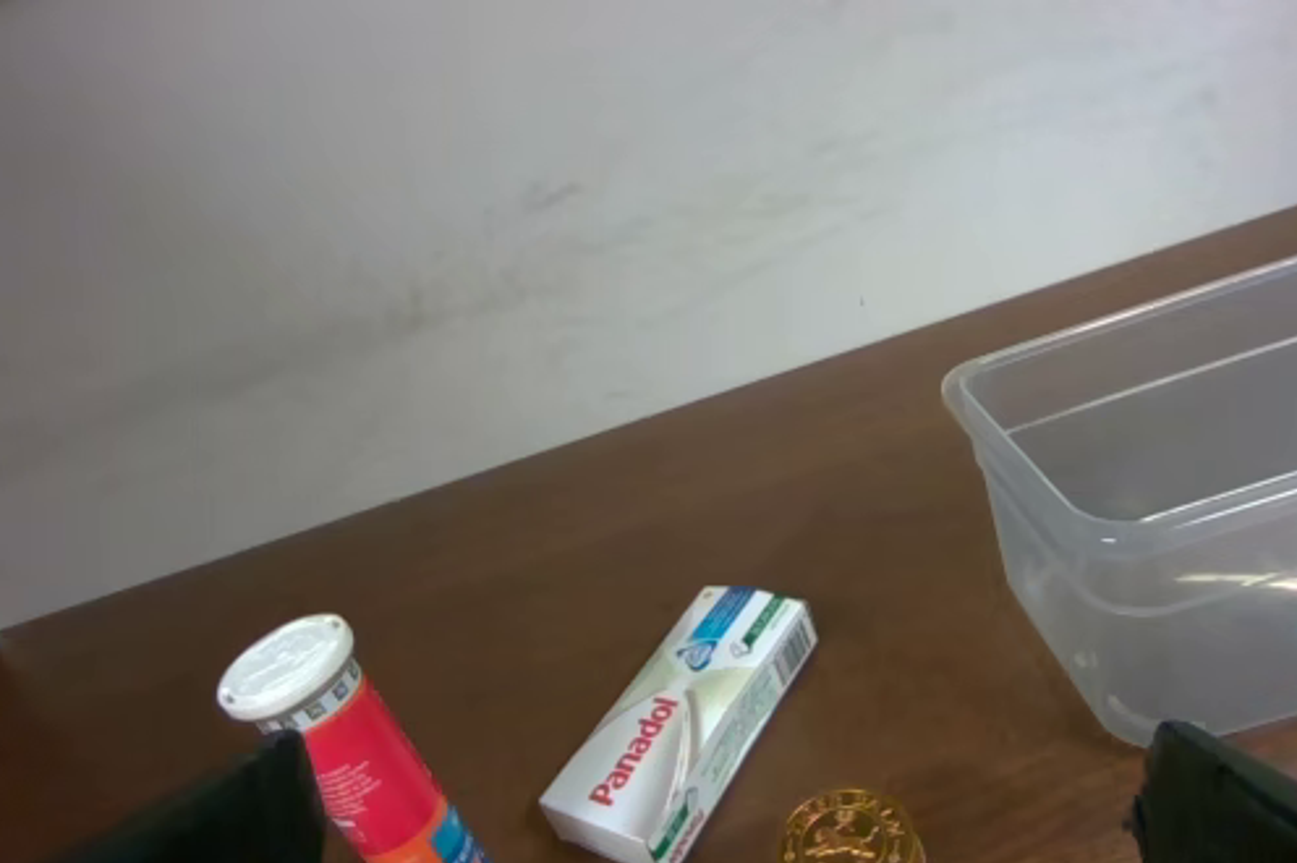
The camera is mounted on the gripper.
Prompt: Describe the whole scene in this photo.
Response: Several items sit on a brown wooden surface against a pale, scuffed wall. There is a colourful tube with a white lid, a Panadol box, a shiny gold round item and a clear plastic container. Dark gripper fingers show at the lower edges.

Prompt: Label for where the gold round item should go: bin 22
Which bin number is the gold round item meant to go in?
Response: Bin 22

Prompt: the white Panadol box located at (678, 728) how wide
Response: 0.053 m

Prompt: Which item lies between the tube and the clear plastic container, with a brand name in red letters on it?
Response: The Panadol box

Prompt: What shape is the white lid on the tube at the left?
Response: The white lid is round.

Prompt: The white Panadol box located at (678, 728) length?
Response: 0.120 m

